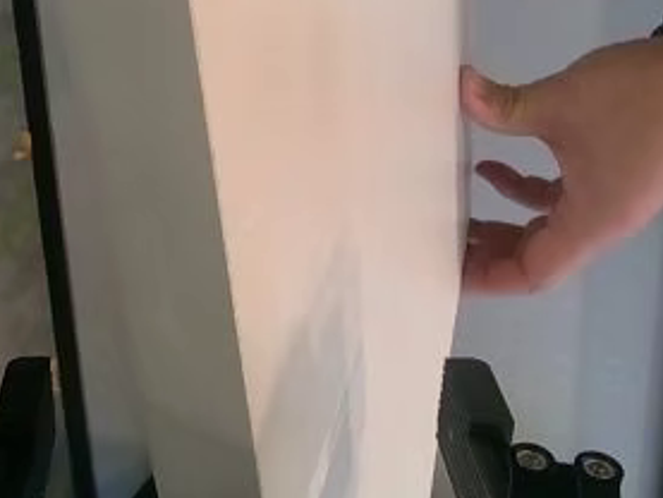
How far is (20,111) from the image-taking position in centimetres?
146.1

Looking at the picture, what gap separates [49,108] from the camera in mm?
1485

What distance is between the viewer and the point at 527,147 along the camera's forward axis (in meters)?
1.341

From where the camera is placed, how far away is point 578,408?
1.477 metres

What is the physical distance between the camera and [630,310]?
139.5 cm

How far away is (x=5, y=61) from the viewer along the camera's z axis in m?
1.405

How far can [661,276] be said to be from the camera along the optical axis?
136.5cm

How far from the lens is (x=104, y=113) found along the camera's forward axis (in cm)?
11.2

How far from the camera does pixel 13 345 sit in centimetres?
152.1
